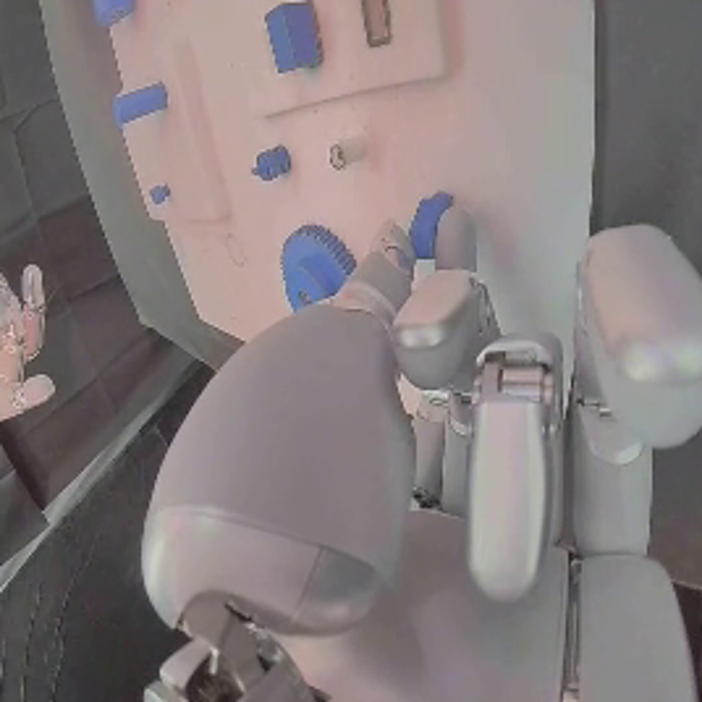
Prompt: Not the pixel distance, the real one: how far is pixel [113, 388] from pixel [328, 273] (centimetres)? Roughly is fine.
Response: Looks like 133 centimetres.

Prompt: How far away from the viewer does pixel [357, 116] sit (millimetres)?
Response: The camera is 145 millimetres from pixel [357, 116].

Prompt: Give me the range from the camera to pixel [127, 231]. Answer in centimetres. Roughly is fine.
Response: Somewhere near 47 centimetres.

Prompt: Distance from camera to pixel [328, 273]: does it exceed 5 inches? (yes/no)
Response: yes

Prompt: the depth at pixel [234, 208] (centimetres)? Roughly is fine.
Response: About 24 centimetres from the camera.

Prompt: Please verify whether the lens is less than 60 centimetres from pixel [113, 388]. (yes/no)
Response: no

